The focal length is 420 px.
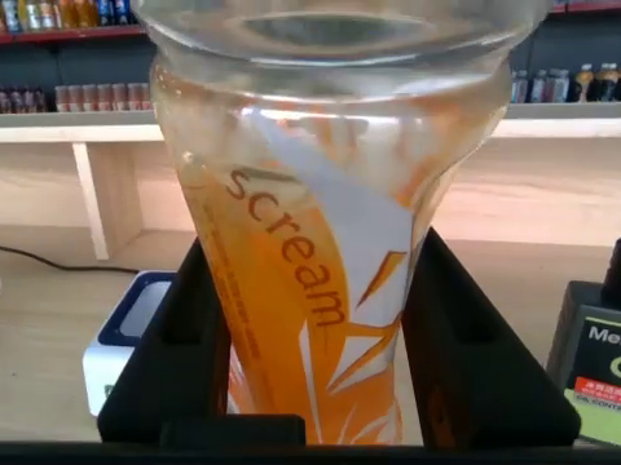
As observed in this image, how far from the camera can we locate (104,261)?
0.547 metres

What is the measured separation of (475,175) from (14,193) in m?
0.695

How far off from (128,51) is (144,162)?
1.700m

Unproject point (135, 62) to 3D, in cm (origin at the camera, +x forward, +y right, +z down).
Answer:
(200.0, -85.6, -82.9)

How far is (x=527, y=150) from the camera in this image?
54.9 centimetres

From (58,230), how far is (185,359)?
0.675 m

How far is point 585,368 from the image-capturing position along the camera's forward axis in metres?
0.293

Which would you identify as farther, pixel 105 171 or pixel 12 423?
pixel 105 171

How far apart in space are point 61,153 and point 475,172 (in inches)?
23.21

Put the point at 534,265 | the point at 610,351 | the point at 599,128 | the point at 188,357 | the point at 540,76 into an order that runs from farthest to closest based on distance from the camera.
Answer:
1. the point at 540,76
2. the point at 534,265
3. the point at 599,128
4. the point at 610,351
5. the point at 188,357

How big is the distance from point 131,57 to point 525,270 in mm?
2058

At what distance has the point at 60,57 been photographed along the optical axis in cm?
203.2

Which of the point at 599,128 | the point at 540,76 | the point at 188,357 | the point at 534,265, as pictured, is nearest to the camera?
the point at 188,357

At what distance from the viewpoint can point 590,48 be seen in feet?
5.677

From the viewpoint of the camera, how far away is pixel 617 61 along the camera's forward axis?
1.738 m

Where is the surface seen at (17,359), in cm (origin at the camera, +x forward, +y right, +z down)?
(36.4, -26.7, 11.6)

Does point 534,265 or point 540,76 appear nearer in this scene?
point 534,265

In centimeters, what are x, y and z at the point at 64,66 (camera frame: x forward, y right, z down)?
(205.0, -124.9, -84.3)

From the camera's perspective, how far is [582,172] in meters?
0.554

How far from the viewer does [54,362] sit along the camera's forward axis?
363 millimetres

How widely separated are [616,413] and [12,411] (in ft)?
1.440

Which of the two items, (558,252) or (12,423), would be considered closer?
(12,423)

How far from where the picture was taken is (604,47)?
1724 mm
